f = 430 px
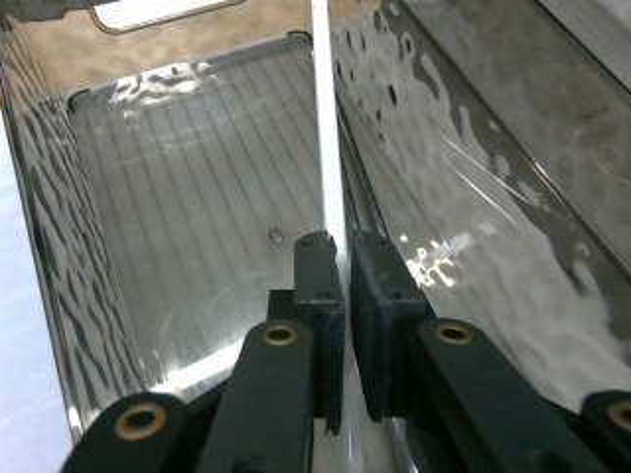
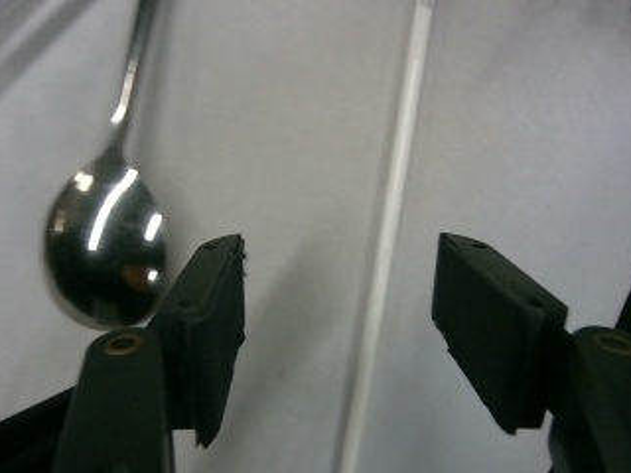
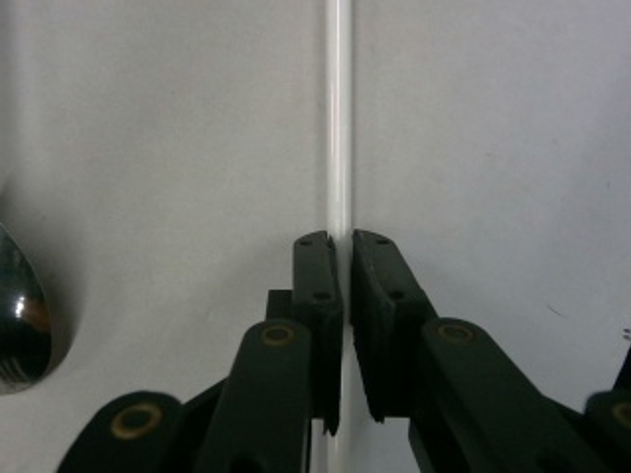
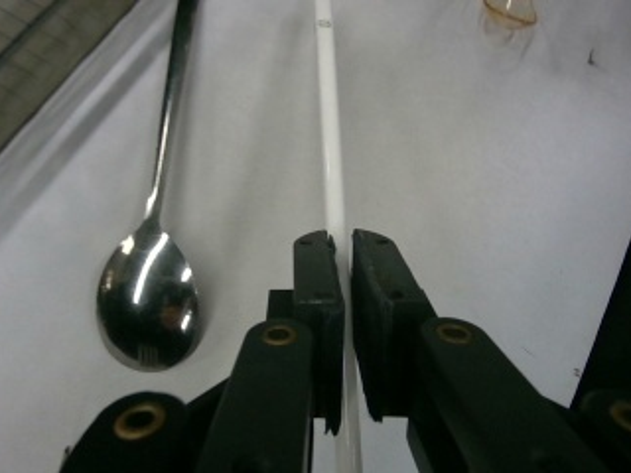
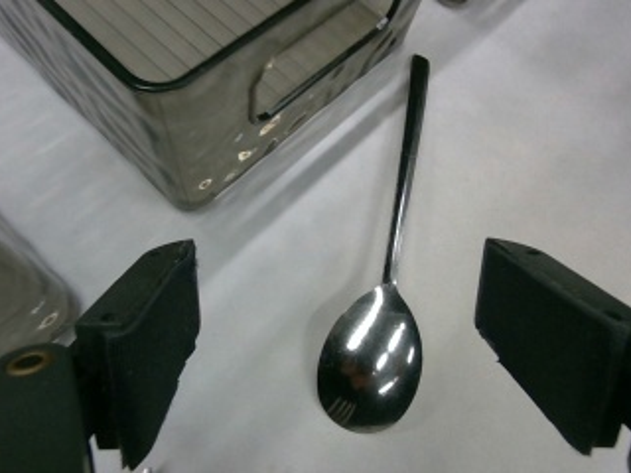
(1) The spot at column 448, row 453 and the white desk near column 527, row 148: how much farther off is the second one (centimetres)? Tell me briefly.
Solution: It's 5.6 centimeters farther away.
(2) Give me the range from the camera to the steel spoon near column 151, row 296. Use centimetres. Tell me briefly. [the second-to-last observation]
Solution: Its depth is about 15.3 centimeters.
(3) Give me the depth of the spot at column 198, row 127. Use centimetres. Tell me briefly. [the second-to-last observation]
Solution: About 18.4 centimeters.
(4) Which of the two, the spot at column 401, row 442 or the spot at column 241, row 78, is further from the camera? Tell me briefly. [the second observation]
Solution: I think the spot at column 241, row 78.
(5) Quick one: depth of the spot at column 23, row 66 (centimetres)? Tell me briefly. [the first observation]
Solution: Maybe 16.8 centimeters.
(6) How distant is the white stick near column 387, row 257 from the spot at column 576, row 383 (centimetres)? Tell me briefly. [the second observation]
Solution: I get 8.5 centimeters.
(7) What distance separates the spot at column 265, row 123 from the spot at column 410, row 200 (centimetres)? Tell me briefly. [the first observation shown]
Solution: ~8.9 centimeters
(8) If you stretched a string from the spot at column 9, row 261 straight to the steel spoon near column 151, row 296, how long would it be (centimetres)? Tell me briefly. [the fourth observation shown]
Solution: Looks like 6.1 centimeters.
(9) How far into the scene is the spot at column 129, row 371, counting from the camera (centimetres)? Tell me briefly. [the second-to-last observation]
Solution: Its depth is about 15.4 centimeters.
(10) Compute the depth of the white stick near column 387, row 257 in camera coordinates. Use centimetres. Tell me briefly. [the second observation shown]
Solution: Close to 14.7 centimeters.
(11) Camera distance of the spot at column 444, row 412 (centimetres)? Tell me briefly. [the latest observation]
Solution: About 16.1 centimeters.
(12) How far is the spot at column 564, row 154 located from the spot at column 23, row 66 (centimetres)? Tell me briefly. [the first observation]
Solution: Roughly 23.1 centimeters in a straight line.
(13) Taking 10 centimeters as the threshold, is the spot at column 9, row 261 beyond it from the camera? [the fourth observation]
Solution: yes
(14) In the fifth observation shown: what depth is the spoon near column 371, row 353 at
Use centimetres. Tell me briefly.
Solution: 15.5 centimeters from the camera.
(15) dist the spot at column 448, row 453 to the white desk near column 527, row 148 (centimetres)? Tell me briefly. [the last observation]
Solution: Looks like 14.6 centimeters.
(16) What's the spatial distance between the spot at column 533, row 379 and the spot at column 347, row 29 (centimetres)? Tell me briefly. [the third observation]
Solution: That's roughly 10.5 centimeters.
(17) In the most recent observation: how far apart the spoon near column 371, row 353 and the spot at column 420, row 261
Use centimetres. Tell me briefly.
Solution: Straight line: 4.9 centimeters.
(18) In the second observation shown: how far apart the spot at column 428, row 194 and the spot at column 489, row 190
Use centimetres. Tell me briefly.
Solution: About 2.3 centimeters, straight-line.
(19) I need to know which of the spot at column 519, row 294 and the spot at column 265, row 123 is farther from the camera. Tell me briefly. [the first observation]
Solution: Farther: the spot at column 265, row 123
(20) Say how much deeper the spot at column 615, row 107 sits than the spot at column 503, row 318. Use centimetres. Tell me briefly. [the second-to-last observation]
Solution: by 3.3 centimeters
